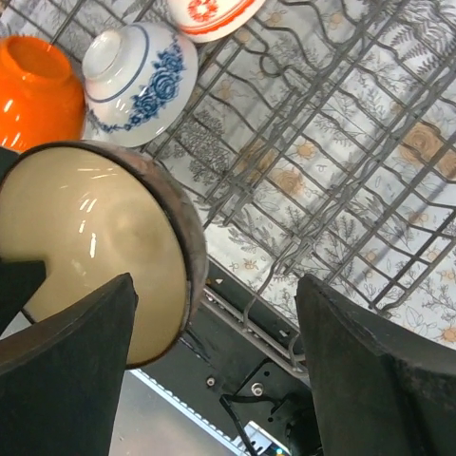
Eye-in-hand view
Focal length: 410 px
**does the gripper's pointing line pass within 1.2in of the floral bowl at 141,64**
No

**What left-right shift would put the TCP in line with the orange bowl at 15,90, in inches?**
left 6.3

**The orange bowl at 15,90: still ahead of the fingertips after they advance 19in in the direction they face?**
No

**How far should the end effector advance along its axis to be level with the floral bowl at 141,64, in inches? Just the number.**
9.3

